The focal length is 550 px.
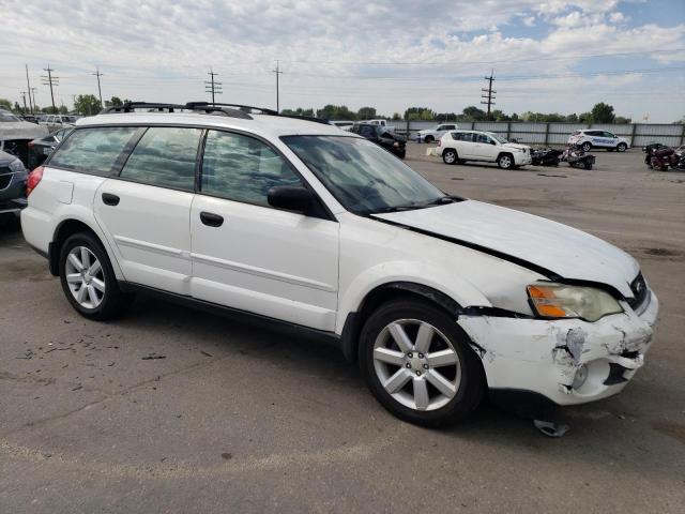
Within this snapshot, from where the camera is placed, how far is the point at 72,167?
4695mm

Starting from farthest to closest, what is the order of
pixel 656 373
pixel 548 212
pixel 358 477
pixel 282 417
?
pixel 548 212 → pixel 656 373 → pixel 282 417 → pixel 358 477

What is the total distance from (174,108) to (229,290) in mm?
1853

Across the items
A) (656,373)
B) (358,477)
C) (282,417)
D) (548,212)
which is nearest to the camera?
(358,477)

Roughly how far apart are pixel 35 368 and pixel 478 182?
16345 millimetres

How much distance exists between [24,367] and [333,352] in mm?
2130

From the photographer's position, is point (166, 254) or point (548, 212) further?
point (548, 212)

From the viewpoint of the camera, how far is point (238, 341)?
169 inches

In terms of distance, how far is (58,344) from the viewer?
13.6 feet

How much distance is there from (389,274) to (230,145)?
160cm

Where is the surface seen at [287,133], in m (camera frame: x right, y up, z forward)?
(-0.38, 0.86, 3.83)

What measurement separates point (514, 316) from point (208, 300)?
2.13 m

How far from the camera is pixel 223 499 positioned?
2.48 metres

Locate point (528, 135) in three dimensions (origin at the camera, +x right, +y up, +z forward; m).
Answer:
(18.90, 12.36, 56.31)

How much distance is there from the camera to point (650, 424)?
317 centimetres

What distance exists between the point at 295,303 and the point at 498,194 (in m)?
12.4

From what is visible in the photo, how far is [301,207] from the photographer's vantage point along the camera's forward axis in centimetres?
331

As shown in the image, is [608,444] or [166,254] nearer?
[608,444]

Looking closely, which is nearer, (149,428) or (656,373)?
(149,428)

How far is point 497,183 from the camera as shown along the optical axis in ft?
59.4

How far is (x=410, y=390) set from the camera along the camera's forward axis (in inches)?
125

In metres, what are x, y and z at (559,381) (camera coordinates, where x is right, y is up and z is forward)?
(1.06, -0.61, 2.70)

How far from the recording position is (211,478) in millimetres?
2627
